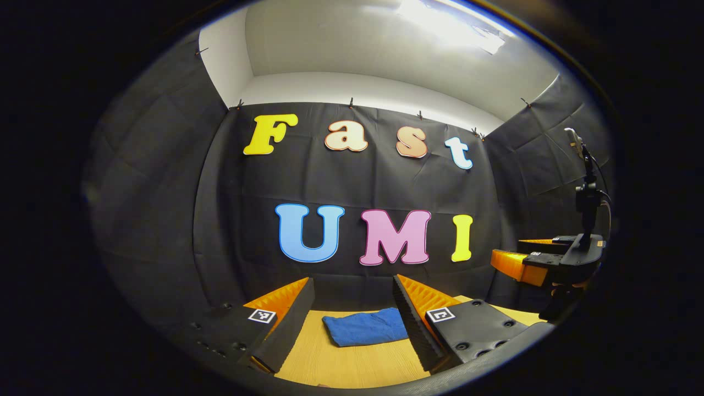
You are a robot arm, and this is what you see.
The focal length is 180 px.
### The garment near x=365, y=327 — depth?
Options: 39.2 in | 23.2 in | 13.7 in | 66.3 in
23.2 in

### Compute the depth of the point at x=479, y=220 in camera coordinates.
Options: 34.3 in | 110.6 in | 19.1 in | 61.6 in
34.3 in

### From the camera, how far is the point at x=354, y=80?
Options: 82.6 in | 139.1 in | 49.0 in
49.0 in

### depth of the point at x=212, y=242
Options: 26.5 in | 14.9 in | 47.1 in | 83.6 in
26.5 in

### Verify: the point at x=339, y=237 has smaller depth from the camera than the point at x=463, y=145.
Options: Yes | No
Yes

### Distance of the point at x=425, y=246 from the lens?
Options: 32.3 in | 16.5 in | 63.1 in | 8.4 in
32.3 in

